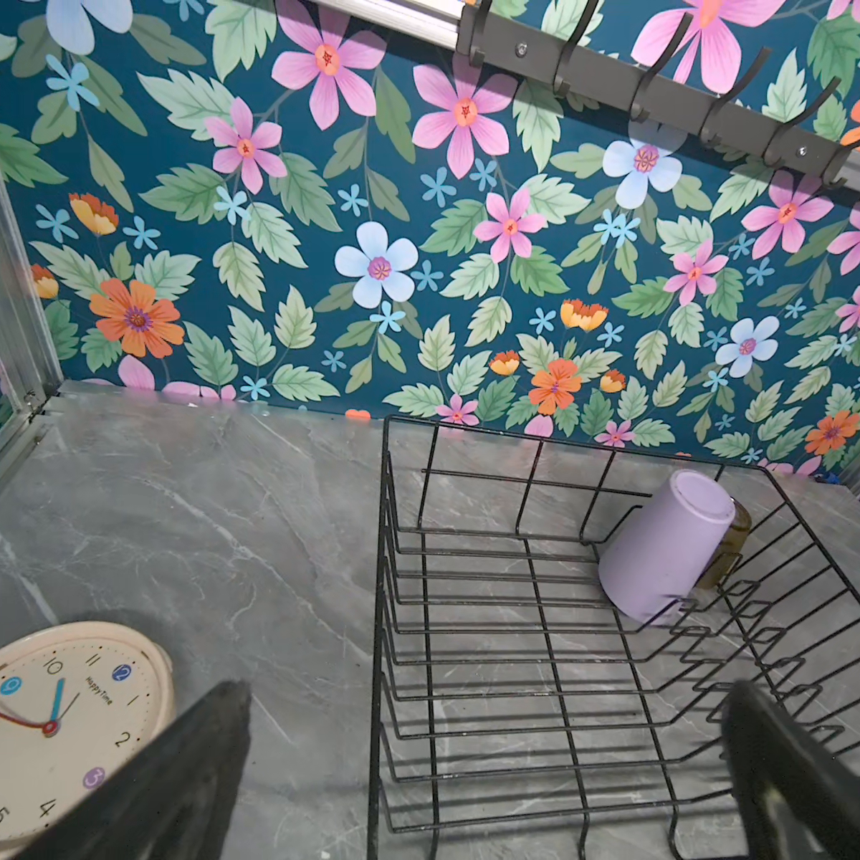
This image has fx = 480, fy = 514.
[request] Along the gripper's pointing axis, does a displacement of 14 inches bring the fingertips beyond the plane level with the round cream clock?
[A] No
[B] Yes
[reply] B
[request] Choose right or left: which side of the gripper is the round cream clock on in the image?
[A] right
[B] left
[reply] B
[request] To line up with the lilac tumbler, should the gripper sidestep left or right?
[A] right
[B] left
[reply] A
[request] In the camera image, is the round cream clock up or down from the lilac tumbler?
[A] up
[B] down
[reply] B
